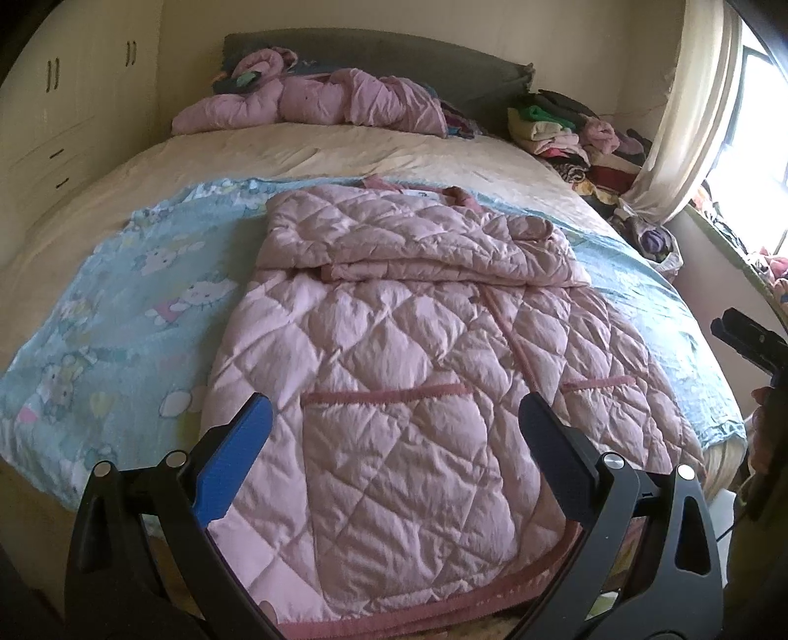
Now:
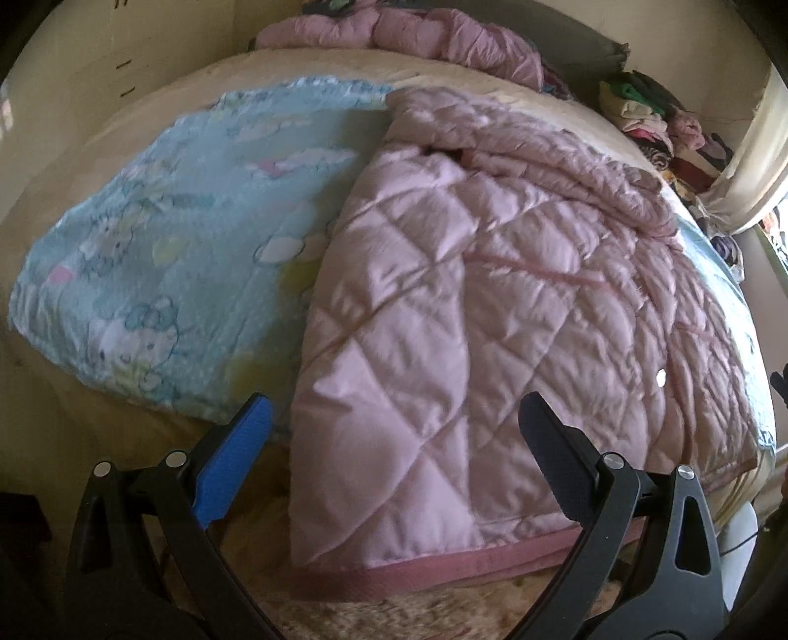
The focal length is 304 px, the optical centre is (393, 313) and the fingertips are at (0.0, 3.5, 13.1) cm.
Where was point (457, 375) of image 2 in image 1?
[295, 505]
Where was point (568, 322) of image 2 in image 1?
[401, 442]
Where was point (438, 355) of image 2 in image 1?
[278, 492]
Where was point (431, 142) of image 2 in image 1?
[292, 265]
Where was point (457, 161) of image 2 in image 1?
[317, 278]
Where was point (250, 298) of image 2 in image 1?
[162, 446]
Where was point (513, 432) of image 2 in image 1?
[349, 540]
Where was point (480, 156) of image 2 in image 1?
[338, 269]
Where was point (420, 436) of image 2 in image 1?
[273, 547]
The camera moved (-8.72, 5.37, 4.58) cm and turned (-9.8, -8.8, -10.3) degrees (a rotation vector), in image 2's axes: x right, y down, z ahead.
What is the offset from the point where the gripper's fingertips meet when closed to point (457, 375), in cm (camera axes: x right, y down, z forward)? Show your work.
Match in image 1: (295, 505)
Lens distortion: too large to triangulate
Depth by eye ≈ 14.5 cm
Right of the camera = (x − centre x) × depth ÷ focal length = (457 − 393) × 14.5 ÷ 304 = 3.1 cm
Down from the camera = (y − centre y) × depth ÷ focal length = (375 − 313) × 14.5 ÷ 304 = 3.0 cm
Offset = (right, down, depth) − fingertips = (3.1, 3.0, 14.5) − (0.0, 3.5, 13.1) = (3.1, -0.5, 1.4) cm
Is that point where the fingertips would close? maybe
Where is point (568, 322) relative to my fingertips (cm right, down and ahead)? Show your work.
Match in image 1: (401, 442)
Lens distortion: too large to triangulate
Depth by eye ≈ 17.0 cm
Right of the camera ≈ 11.1 cm
Down from the camera ≈ 0.5 cm
Offset = (right, down, depth) − fingertips = (11.1, 0.5, 17.0) − (0.0, 3.5, 13.1) = (11.1, -3.0, 3.9) cm
Is that point where the fingertips would close? no
